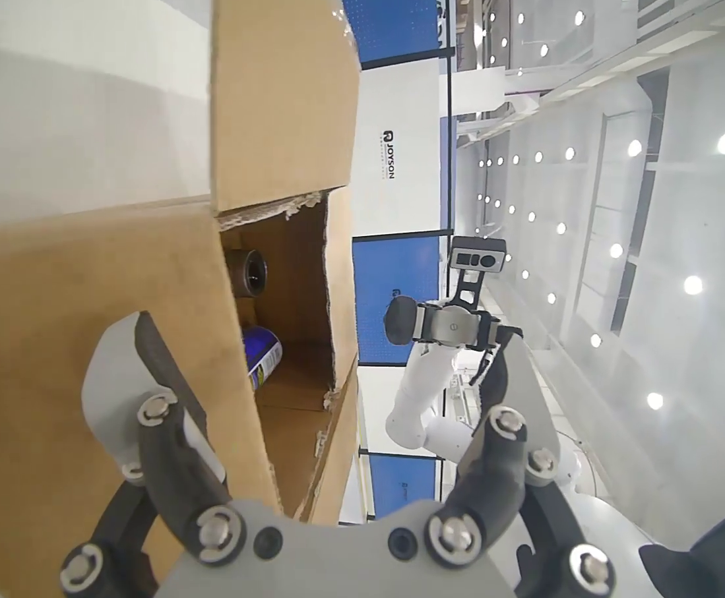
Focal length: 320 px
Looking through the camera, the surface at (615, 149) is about 188.9 inches away.
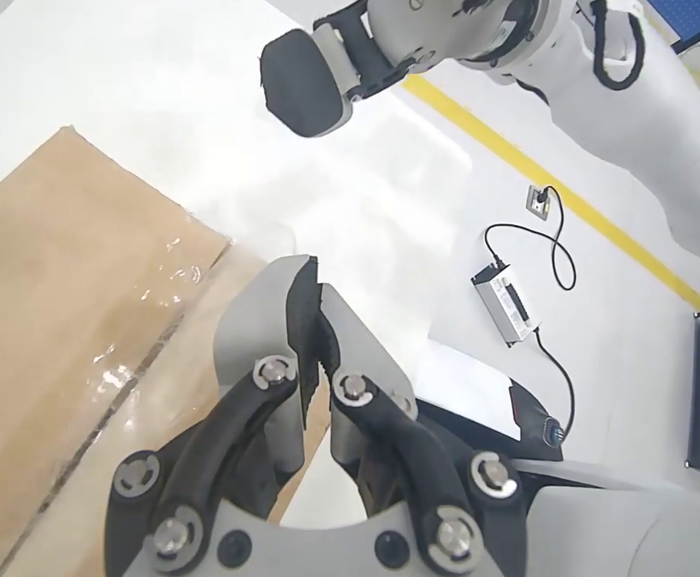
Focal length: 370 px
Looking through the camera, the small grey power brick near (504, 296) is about 51.6 inches away.
